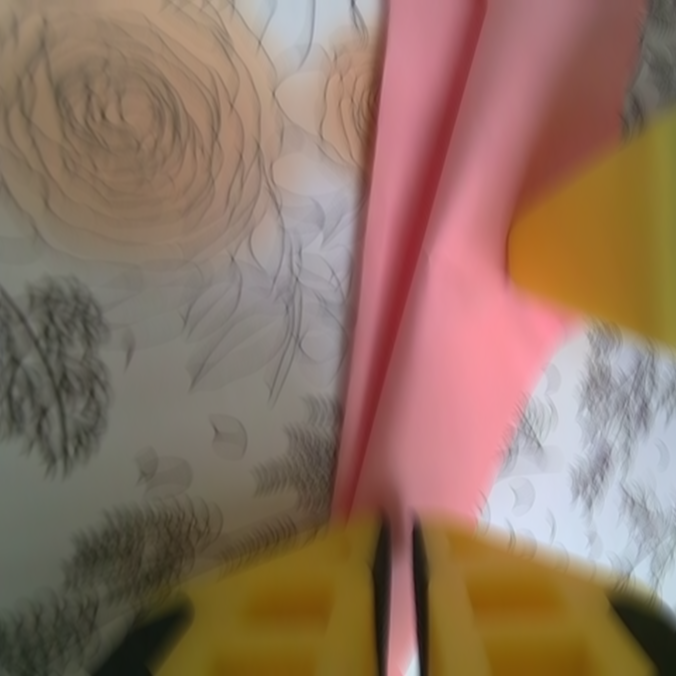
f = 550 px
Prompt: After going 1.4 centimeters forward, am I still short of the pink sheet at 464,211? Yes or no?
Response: Yes.

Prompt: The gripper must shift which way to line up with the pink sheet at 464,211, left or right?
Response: I'd say right.

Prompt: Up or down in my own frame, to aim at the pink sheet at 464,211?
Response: Shift up.

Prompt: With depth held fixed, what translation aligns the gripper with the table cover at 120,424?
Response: Go 3.8 centimeters left and 2.9 centimeters up.

